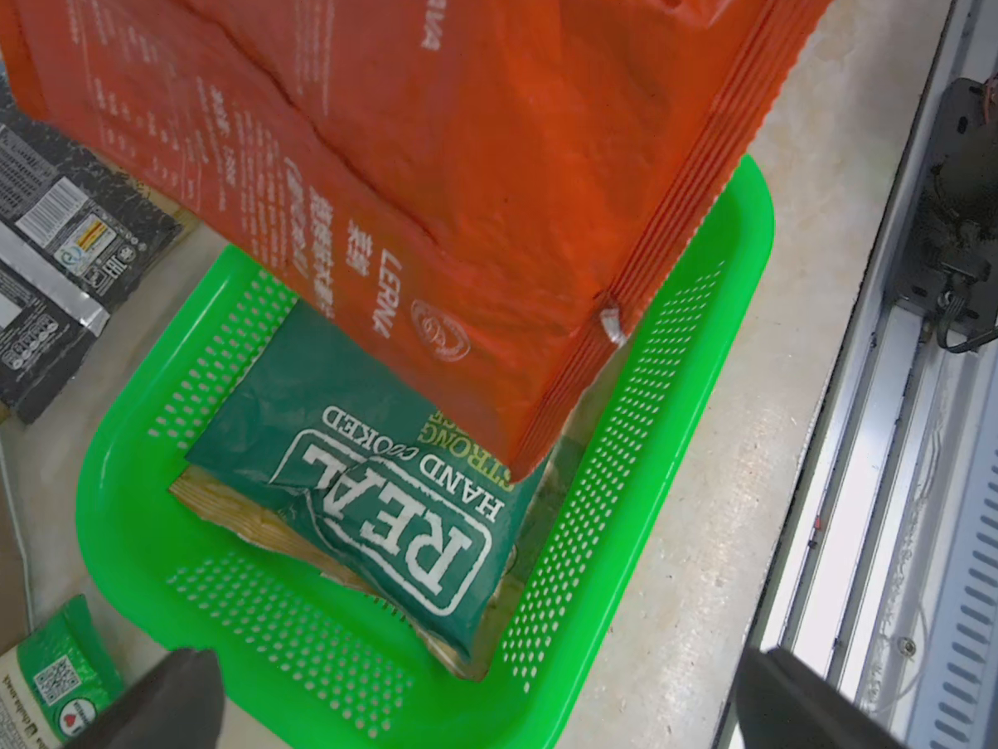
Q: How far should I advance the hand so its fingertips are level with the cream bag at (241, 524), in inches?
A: The cream bag at (241, 524): 7.0 in.
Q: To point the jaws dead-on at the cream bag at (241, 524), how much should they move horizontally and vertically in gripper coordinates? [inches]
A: You'd move 4.9 in to the left and 5.6 in down.
